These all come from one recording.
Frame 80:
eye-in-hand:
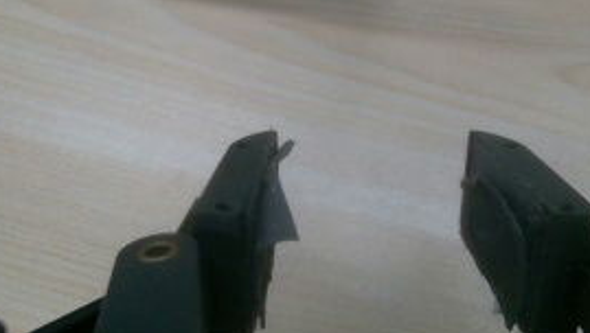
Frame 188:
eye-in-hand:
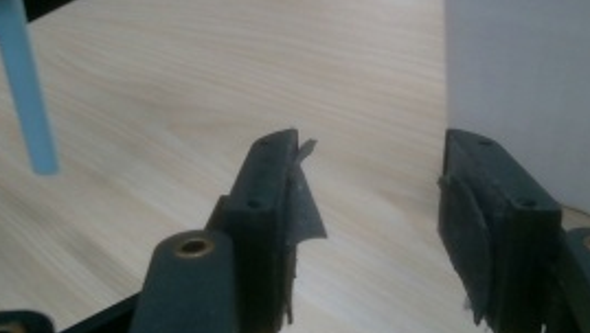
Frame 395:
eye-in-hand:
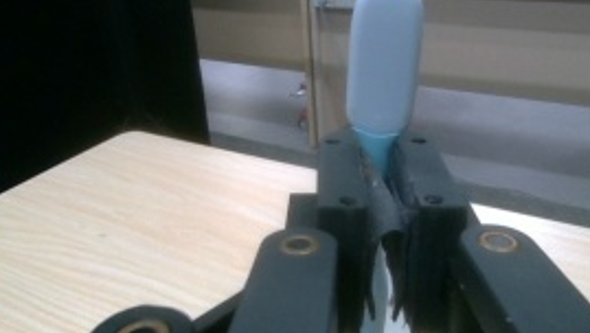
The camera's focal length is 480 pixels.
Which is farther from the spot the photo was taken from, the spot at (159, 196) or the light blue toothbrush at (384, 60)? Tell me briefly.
The spot at (159, 196).
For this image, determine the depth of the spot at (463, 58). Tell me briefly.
Around 147.3 cm.
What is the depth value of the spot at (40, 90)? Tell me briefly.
Its depth is about 132.2 cm.
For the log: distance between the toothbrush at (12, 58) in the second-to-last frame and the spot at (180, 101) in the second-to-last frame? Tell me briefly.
Somewhere around 13.7 cm.
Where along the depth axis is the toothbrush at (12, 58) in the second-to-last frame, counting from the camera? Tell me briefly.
It's 20.3 cm away.
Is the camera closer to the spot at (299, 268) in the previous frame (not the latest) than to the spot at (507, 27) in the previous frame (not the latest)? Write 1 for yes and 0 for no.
0
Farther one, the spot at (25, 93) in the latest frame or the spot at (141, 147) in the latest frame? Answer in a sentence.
The spot at (25, 93) in the latest frame is further away.
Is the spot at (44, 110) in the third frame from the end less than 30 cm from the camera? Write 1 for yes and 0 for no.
1
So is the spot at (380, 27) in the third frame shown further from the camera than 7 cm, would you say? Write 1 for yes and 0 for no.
1
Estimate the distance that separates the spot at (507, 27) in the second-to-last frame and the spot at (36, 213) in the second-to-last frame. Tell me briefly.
Somewhere around 26.2 cm.
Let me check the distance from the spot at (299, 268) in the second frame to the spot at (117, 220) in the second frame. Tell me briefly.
About 10.8 cm, straight-line.
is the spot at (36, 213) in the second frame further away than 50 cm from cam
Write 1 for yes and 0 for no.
0
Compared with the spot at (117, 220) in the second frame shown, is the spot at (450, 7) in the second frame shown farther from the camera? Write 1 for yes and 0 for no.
0
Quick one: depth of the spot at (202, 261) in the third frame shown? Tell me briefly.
I'd say 45.2 cm.
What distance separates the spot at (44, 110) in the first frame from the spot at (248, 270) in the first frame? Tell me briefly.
Just about 13.4 cm.
